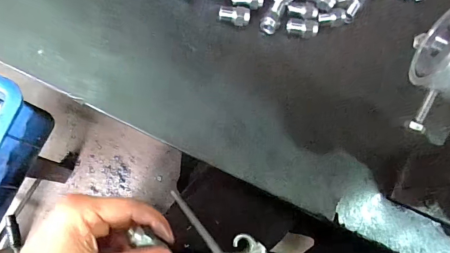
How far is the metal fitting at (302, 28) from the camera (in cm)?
32.8
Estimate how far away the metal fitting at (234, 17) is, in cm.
32.0
